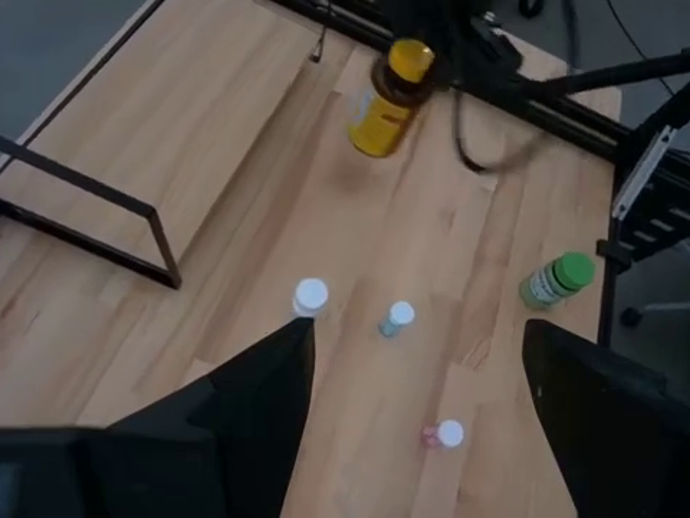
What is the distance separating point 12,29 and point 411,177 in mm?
1637

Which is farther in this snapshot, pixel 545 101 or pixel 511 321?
pixel 545 101

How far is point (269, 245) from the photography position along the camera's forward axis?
572mm

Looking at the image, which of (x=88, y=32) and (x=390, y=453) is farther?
(x=88, y=32)

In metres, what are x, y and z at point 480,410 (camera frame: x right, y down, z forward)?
(0.162, 0.181, 0.541)

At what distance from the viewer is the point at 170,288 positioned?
530 mm

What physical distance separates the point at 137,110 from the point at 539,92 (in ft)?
1.85

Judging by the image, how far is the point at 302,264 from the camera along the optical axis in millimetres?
571

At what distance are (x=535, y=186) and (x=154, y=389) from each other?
23.02 inches

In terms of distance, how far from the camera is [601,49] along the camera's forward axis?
2268mm

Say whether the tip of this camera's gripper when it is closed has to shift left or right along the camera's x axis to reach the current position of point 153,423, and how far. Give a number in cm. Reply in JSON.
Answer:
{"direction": "left", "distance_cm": 4.5}

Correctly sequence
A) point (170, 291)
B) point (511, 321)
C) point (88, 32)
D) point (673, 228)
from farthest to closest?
point (88, 32) > point (673, 228) > point (511, 321) > point (170, 291)

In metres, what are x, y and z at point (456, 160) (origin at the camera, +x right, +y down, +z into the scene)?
(0.167, -0.147, 0.685)

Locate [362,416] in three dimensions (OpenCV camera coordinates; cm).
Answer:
(2.1, 17.4, 51.3)

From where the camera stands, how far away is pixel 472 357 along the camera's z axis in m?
0.57

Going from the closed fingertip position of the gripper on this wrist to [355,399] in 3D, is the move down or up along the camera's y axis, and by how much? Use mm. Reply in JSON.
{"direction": "down", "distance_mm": 136}

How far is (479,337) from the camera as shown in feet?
1.90

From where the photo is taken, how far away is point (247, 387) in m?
0.07

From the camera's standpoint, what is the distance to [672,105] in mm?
635

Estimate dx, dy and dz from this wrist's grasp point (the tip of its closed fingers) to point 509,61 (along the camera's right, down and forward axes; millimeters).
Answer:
(125, -194, 290)

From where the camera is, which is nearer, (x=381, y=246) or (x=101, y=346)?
(x=101, y=346)

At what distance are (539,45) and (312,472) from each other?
232.4 cm

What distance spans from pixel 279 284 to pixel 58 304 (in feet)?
0.74

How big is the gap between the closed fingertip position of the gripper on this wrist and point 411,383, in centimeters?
45.2

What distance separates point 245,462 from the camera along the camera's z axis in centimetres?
6.7

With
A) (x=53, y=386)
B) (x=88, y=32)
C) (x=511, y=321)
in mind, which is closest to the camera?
(x=53, y=386)

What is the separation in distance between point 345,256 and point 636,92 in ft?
6.57
